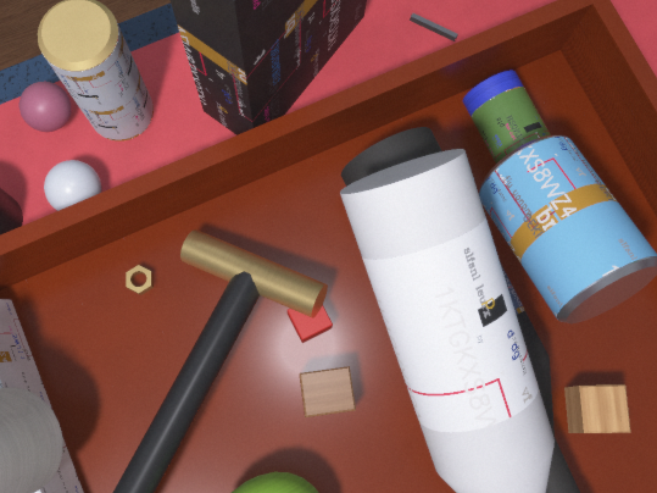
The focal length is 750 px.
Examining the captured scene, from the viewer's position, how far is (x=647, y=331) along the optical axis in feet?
1.94

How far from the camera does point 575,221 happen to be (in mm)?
479

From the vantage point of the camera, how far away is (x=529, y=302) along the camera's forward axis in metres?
0.59

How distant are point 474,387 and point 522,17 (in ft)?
0.96

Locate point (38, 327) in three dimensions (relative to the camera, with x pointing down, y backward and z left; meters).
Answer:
(0.063, -0.574, 0.224)

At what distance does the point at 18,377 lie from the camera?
530mm

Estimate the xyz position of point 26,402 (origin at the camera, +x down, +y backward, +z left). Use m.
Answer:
(0.100, -0.478, 0.194)

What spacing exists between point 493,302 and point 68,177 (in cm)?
32.8

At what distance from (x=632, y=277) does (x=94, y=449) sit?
39.4 cm

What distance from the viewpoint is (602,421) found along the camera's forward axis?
542mm

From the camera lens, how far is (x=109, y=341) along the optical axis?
57.4 cm

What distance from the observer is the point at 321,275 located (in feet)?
1.94

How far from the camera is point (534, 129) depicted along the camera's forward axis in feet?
1.90

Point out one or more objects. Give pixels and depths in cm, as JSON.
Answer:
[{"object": "cube", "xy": [308, 323], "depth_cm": 55.7}, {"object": "can", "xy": [96, 67], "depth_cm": 49.1}, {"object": "block", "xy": [327, 392], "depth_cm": 53.6}]
